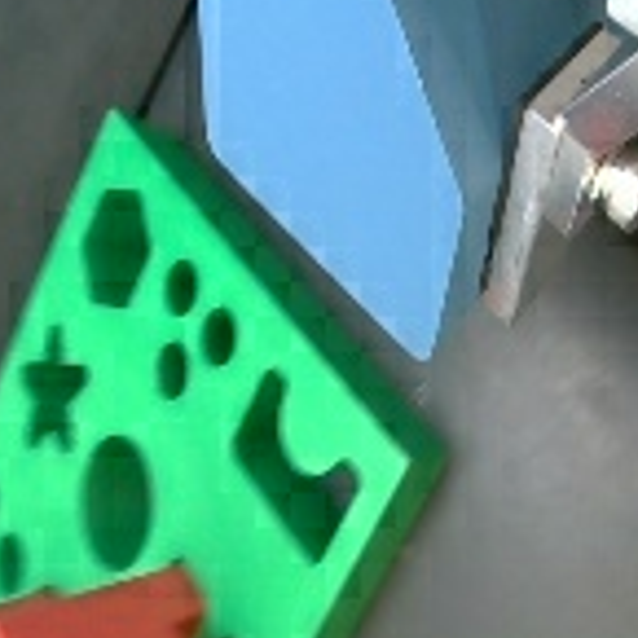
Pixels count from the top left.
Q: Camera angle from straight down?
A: 31°
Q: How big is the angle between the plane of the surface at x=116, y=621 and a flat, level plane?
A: 89°
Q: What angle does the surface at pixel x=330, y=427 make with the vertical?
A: 90°
